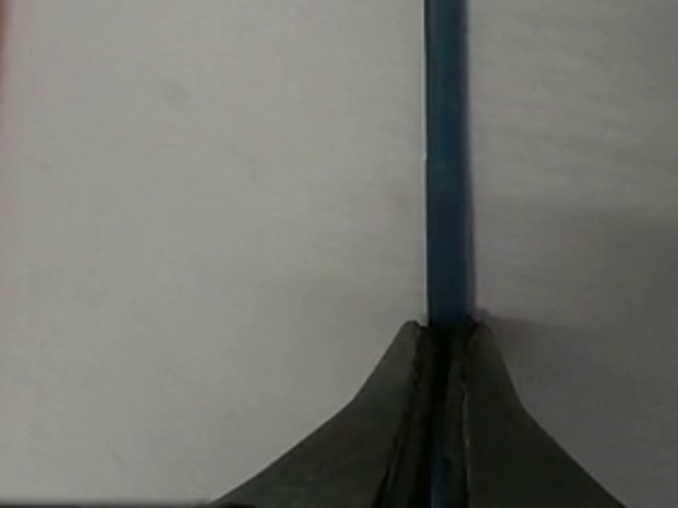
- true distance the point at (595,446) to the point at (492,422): 5 centimetres
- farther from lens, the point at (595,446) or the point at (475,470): The point at (595,446)
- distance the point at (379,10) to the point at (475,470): 7 centimetres
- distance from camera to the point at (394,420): 10 centimetres
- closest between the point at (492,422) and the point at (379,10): The point at (492,422)
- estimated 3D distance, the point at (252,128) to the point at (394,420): 7 centimetres
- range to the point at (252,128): 15 centimetres
